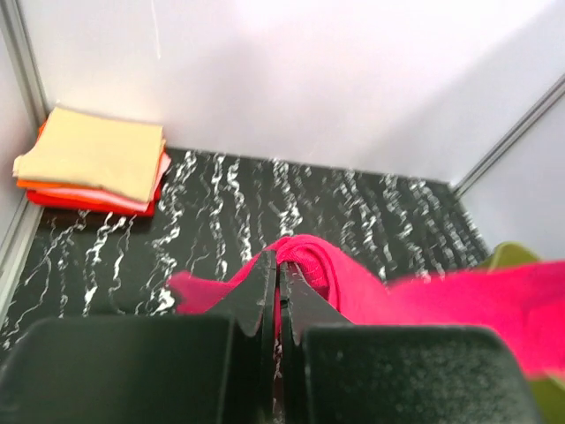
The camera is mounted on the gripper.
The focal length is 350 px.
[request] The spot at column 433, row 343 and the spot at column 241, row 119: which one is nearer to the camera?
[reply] the spot at column 433, row 343
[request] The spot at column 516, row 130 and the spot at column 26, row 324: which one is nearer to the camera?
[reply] the spot at column 26, row 324
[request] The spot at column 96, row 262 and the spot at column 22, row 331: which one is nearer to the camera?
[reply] the spot at column 22, row 331
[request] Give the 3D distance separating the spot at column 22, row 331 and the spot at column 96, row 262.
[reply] roughly 14.9 centimeters
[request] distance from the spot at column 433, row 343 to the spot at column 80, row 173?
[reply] roughly 71.4 centimeters
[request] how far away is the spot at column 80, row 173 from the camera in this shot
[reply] roughly 62.7 centimeters
